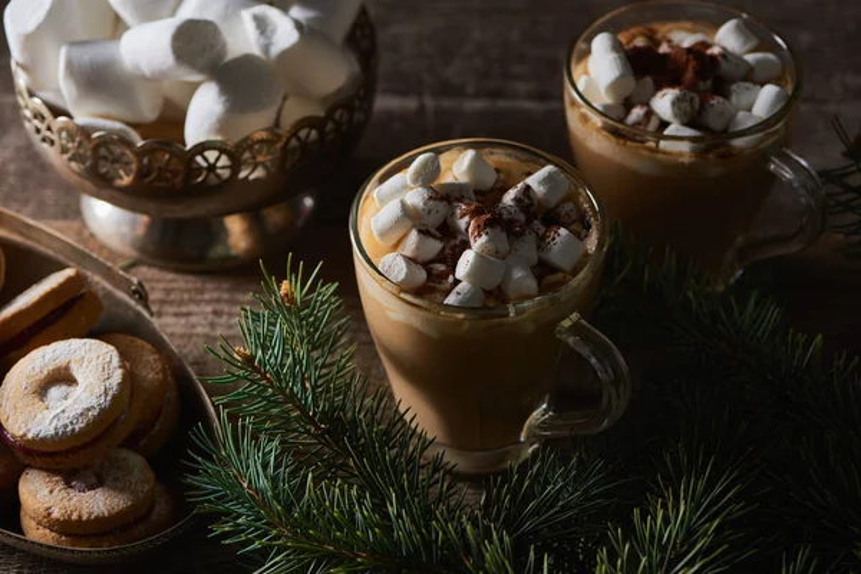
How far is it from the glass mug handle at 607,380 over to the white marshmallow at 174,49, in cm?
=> 20.3 centimetres
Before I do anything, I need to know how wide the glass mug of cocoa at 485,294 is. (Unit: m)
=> 0.081 metres
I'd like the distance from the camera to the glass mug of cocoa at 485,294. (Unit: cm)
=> 54.7 centimetres
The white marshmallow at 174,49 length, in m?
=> 0.040 metres
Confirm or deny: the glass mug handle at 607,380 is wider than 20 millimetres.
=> yes
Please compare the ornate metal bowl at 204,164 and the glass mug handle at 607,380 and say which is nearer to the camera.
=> the glass mug handle
